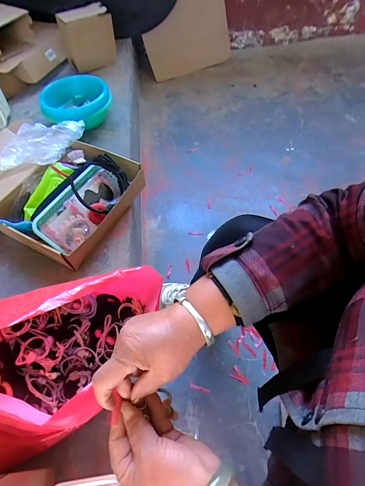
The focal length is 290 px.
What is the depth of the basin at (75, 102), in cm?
103.3
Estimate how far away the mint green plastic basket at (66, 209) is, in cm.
75.0
